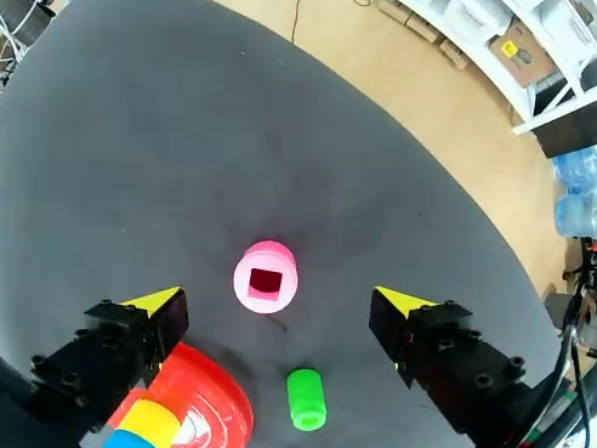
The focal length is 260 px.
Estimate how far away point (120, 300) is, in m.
0.176
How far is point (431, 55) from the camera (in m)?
0.964
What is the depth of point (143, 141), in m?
0.187
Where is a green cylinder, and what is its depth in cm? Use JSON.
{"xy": [303, 383], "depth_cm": 16.0}
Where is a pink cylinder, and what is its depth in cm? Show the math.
Location: (266, 279)
Opposite edges: (233, 282), (297, 273)
Apparent span = √((297 − 233)² + (282 − 273)²) = 65 px
True span ≈ 3.4 cm
Depth = focal length × true span / apparent span = 260 × 3.4 / 65 = 13.6 cm
